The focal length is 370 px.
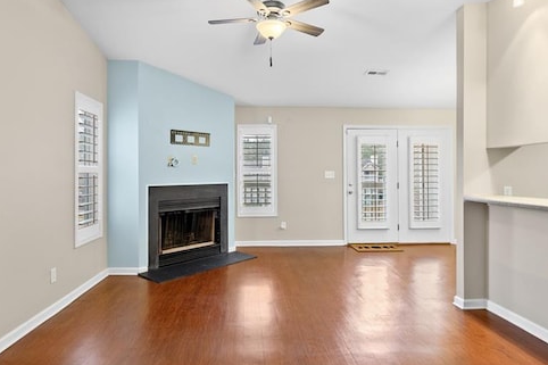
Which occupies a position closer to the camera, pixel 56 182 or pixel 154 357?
pixel 154 357

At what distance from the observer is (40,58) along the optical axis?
3027mm

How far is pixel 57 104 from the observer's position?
3311mm

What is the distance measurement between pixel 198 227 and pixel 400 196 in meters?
3.49

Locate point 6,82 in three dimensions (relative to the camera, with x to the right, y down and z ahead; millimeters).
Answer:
(-1962, -734, 2620)

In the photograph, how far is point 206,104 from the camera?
5404 millimetres

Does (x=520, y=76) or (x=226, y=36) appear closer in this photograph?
(x=520, y=76)

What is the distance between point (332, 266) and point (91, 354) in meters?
3.20

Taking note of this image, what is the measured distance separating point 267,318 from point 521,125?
2618 mm

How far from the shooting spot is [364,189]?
6.46m

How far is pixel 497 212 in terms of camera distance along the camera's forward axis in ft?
10.8

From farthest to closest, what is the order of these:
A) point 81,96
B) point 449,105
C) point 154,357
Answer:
point 449,105
point 81,96
point 154,357

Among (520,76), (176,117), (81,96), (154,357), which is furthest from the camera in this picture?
(176,117)

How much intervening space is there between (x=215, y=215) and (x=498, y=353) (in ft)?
12.8

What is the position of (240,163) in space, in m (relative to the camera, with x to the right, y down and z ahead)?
(-0.58, -0.34, 6.32)

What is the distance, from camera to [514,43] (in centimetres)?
307

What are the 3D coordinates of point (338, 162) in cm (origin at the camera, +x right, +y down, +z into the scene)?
(111, -36, 645)

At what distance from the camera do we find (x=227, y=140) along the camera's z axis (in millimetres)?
5784

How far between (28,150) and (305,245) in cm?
452

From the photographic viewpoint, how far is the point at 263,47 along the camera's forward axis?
4.16 metres

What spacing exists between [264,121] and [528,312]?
4463mm

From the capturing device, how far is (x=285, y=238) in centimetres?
644

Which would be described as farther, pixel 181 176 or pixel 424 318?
pixel 181 176
